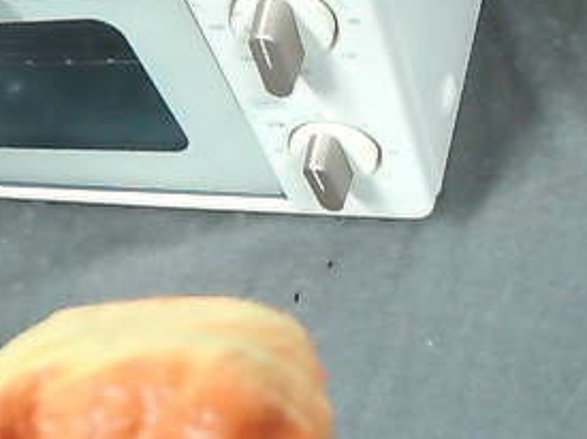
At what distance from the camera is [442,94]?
41.6 cm

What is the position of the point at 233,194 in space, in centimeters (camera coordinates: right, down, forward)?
(-2.8, -1.2, 45.3)

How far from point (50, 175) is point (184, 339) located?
1.308 feet

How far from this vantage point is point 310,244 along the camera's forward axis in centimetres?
46.6

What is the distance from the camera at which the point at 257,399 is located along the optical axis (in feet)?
0.31

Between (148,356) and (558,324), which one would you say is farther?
(558,324)

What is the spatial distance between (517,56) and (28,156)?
0.24 meters

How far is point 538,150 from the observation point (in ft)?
1.51

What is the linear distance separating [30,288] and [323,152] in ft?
0.66

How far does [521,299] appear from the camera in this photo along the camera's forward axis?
42.3cm

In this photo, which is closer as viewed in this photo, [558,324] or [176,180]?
[558,324]

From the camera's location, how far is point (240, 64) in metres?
0.36

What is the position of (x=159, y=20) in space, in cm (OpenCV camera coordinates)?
(-4.8, -7.1, 34.7)

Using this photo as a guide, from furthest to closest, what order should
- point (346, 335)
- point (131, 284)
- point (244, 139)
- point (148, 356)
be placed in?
1. point (131, 284)
2. point (346, 335)
3. point (244, 139)
4. point (148, 356)

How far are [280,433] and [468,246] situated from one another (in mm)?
358

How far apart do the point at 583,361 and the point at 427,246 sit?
3.32 inches

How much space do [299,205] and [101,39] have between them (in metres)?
0.12

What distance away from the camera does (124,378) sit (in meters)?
0.10

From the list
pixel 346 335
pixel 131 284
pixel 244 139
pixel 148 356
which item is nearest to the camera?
pixel 148 356

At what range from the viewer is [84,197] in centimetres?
49.3

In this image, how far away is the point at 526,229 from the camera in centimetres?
44.0

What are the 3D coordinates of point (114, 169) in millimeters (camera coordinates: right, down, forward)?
(-86, -25, 459)
